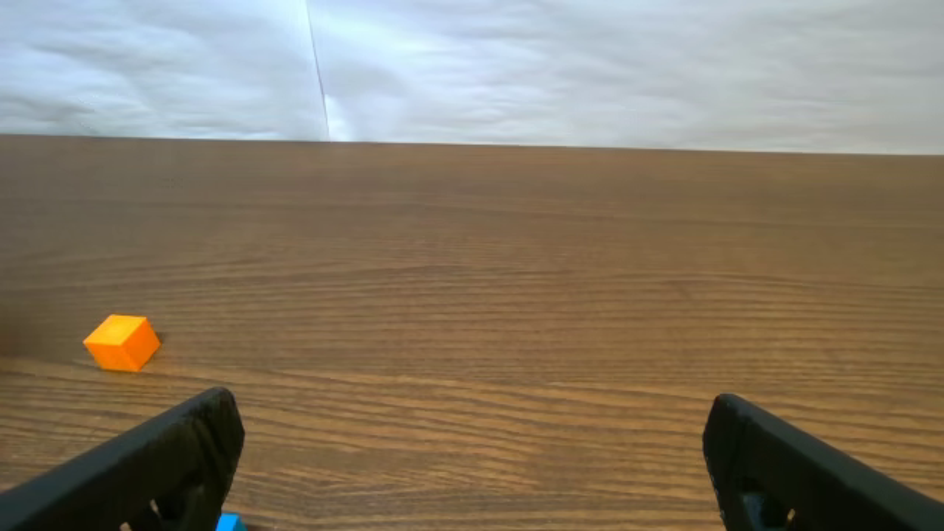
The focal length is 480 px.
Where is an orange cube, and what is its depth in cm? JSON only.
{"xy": [121, 342], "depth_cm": 30.7}
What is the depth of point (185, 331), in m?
0.35
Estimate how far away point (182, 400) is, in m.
0.30
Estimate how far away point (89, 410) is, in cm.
29.3
